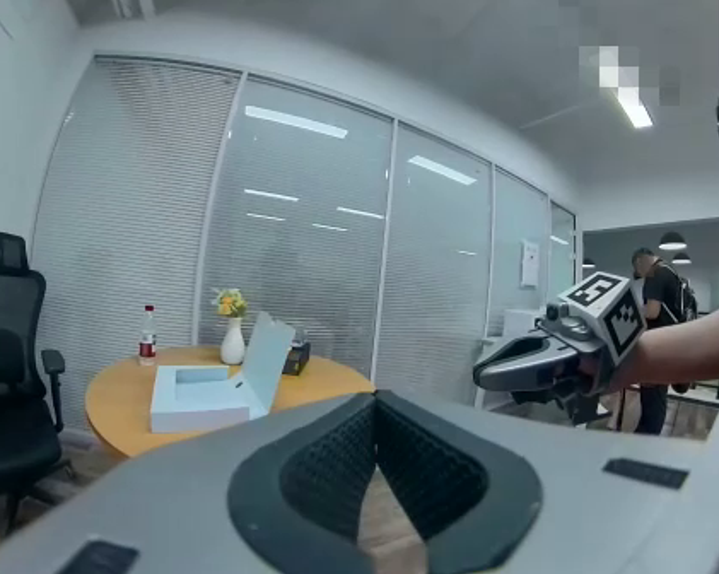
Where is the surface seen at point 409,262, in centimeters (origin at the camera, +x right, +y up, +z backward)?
(35.1, 17.3, -179.2)

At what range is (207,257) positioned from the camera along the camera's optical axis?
4.312 feet

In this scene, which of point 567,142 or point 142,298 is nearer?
point 142,298

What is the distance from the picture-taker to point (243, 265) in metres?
1.391

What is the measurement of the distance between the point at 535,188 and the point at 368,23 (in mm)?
2395

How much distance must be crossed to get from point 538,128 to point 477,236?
197.3 centimetres

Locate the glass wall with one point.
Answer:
(315, 248)

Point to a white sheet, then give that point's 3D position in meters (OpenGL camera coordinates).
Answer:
[526, 265], at (1.709, 0.188, -2.340)

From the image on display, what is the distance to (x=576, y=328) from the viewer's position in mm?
227

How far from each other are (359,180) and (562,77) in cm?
266.4

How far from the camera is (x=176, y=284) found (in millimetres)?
1255

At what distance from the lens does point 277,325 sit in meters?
0.769

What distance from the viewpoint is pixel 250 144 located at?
1.345m

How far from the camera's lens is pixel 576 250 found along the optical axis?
9.407ft

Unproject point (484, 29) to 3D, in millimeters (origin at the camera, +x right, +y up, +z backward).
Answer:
(1142, 2319, -1521)

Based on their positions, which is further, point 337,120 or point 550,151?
point 550,151

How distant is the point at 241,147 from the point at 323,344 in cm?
130.4

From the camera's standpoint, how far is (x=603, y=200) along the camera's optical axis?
2.607 m
